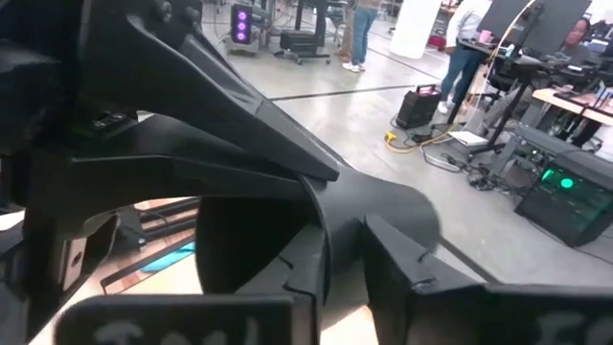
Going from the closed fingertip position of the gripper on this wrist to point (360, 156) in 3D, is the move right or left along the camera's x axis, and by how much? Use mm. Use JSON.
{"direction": "right", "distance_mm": 454}

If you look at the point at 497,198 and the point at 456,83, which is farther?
the point at 456,83

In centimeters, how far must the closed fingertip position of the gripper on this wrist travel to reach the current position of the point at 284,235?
3.4

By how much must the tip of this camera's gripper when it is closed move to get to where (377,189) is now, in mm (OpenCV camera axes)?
(16, -13, 9)

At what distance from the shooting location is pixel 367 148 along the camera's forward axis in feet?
9.429

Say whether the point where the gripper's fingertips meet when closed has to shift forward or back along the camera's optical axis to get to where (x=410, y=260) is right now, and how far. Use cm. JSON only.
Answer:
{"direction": "back", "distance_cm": 3.7}

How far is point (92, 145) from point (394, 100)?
4253 mm

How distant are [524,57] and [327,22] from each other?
3.402 m

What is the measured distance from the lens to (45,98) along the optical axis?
0.071 metres

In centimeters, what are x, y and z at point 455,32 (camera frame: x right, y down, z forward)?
(137.4, -131.4, 286.8)

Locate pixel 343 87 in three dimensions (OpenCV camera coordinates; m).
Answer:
(0.477, -1.141, 4.140)

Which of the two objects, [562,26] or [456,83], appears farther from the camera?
[456,83]

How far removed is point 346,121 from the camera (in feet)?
10.921

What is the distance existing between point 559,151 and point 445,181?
2.582 feet

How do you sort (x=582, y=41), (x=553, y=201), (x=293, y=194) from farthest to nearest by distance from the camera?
(x=582, y=41) → (x=553, y=201) → (x=293, y=194)

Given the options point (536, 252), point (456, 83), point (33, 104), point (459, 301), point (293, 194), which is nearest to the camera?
point (459, 301)

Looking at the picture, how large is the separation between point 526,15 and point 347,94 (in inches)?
78.45

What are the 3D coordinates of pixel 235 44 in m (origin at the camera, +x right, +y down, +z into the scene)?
(-1.075, -1.915, 4.606)

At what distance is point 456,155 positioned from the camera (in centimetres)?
295.3

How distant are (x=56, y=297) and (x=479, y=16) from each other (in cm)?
346.1

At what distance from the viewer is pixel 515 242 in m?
2.078

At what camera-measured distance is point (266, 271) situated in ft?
0.220

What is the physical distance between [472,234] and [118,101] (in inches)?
92.72

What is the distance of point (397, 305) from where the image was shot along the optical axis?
7.2 cm

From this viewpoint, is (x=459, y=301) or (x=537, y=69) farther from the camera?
(x=537, y=69)

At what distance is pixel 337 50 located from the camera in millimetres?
5113

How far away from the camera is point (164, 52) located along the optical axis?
73mm
